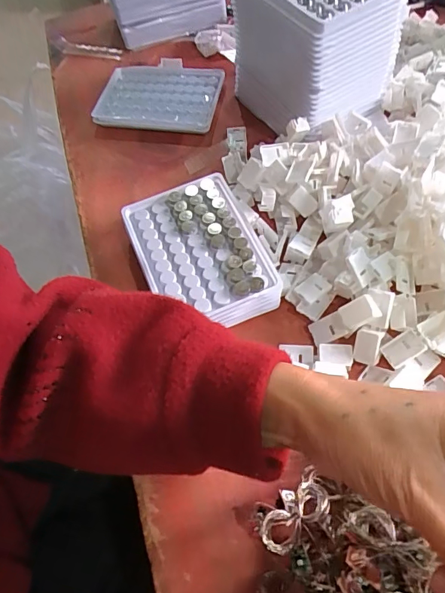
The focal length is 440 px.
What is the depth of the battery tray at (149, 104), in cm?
48.7
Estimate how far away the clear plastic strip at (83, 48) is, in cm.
54.5
